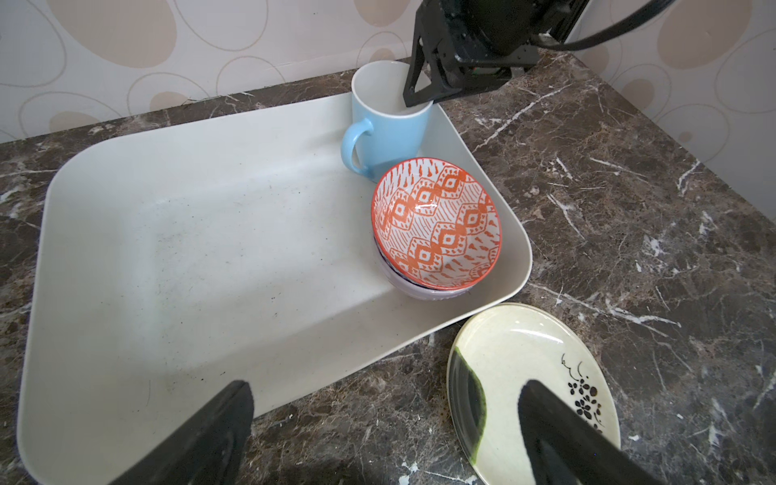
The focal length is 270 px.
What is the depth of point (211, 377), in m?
0.236
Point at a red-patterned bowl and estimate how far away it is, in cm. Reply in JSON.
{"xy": [437, 222], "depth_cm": 28.3}
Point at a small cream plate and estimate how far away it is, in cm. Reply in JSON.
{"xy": [512, 357], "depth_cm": 26.2}
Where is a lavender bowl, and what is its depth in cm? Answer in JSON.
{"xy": [415, 289], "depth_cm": 22.3}
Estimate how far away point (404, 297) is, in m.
0.284
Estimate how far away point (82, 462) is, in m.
0.177
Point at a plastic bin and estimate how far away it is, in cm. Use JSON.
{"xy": [168, 251], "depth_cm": 28.1}
